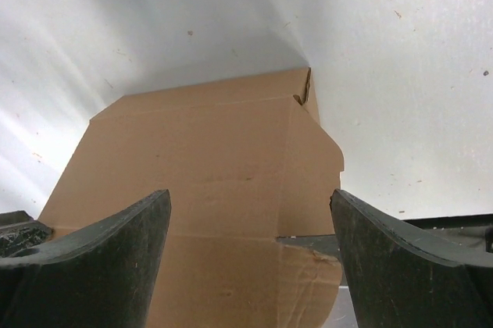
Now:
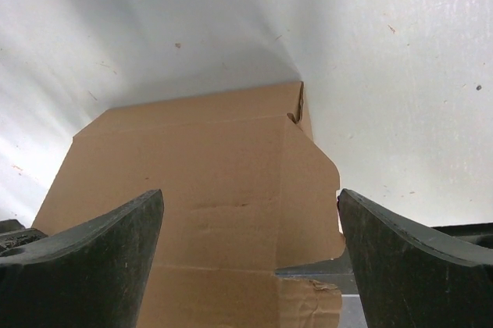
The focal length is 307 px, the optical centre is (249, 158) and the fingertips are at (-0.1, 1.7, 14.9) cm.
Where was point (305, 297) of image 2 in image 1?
[304, 265]
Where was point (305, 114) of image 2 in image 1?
[311, 97]
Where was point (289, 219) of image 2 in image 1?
[292, 192]
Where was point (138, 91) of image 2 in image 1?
[152, 79]
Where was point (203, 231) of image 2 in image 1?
[209, 203]
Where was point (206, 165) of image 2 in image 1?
[215, 143]
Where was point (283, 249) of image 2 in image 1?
[284, 219]
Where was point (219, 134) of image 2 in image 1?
[228, 116]
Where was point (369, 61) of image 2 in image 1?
[376, 47]
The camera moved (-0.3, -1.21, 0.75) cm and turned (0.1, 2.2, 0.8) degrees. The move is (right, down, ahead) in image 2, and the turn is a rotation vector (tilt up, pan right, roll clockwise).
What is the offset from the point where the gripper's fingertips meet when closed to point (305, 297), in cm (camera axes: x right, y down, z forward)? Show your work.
In image 1: (304, 265)
Lens distortion: small
With the camera's turn undone = (304, 265) rotated by (-0.1, -2.2, -0.8) degrees = (293, 264)
Disparity in y = 264 - 297 = -33 px
Pixels from centre = 264 - 158 = 106 px
Depth = (focal length · move down - pixels from centre · move ahead) / disparity = (307 · (-1.21) - 106 · 0.75) / (-33) = (-371.47 - 79.5) / (-33) = -450.97 / (-33) = 13.7 cm
Right of the camera = (x - centre x) · depth / focal length = (305 - 249) · 13.7 / 307 = 2.5 cm
Down from the camera = (y - centre y) · depth / focal length = (297 - 158) · 13.7 / 307 = 6.2 cm
Offset = (right, down, depth) - fingertips = (2.5, 6.2, 13.7) - (-0.1, 1.7, 14.9) = (2.6, 4.5, -1.2) cm
Would closing now pinch that exact spot? no
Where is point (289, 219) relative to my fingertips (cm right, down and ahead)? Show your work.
In image 1: (292, 192)
Lens distortion: small
With the camera's turn undone = (292, 192) rotated by (-0.1, -2.2, -0.8) degrees = (281, 192)
Disparity in y = 192 - 219 = -27 px
Pixels from centre = 192 - 158 = 34 px
Depth = (focal length · move down - pixels from centre · move ahead) / disparity = (307 · (-1.21) - 34 · 0.75) / (-27) = (-371.47 - 25.5) / (-27) = -396.97 / (-27) = 14.7 cm
Right of the camera = (x - centre x) · depth / focal length = (289 - 249) · 14.7 / 307 = 1.9 cm
Down from the camera = (y - centre y) · depth / focal length = (219 - 158) · 14.7 / 307 = 2.9 cm
Offset = (right, down, depth) - fingertips = (1.9, 2.9, 14.7) - (-0.1, 1.7, 14.9) = (2.0, 1.2, -0.2) cm
Would closing now pinch that exact spot? maybe
